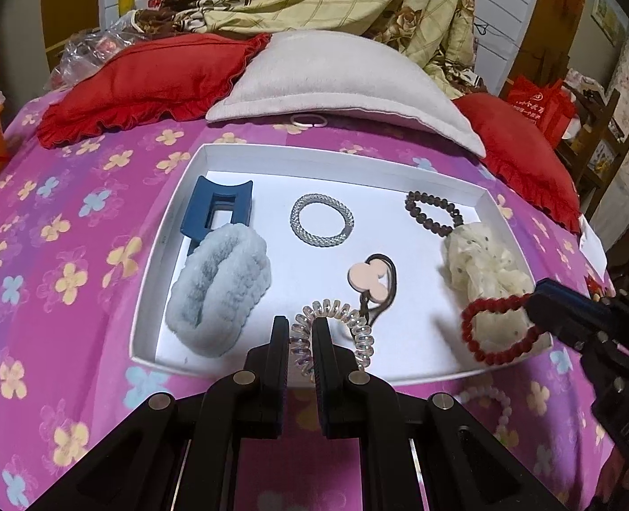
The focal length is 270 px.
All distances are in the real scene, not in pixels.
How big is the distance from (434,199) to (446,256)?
7.8 cm

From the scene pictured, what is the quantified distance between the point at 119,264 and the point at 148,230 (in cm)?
3.8

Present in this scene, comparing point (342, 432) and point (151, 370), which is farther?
point (151, 370)

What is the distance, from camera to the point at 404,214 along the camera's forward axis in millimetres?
272

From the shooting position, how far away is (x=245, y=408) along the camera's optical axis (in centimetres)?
6.8

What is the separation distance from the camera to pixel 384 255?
0.222 m

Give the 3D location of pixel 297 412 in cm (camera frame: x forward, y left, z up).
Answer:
(15.1, 0.9, -9.8)

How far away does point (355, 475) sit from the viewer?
0.429 ft

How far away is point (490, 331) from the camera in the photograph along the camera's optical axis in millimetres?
193

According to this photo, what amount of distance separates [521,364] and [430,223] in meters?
0.174

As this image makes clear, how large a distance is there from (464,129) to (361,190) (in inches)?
9.64

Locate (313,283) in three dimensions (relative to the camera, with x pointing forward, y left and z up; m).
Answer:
(0.206, 0.001, -0.021)

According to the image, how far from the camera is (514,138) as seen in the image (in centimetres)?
39.0

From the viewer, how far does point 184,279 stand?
14.0 cm

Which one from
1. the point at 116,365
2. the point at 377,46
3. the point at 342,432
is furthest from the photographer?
the point at 377,46

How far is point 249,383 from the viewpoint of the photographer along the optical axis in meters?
0.074

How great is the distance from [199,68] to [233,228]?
323 millimetres

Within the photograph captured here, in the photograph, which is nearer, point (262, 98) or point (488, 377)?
point (488, 377)

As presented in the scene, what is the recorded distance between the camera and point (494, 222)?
0.278 m

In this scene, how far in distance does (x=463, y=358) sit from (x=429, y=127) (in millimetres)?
317

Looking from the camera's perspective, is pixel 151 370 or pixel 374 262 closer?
pixel 151 370

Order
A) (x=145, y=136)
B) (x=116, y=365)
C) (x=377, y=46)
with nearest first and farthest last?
(x=116, y=365) < (x=145, y=136) < (x=377, y=46)

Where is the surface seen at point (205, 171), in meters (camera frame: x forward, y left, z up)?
(0.251, 0.109, 0.085)
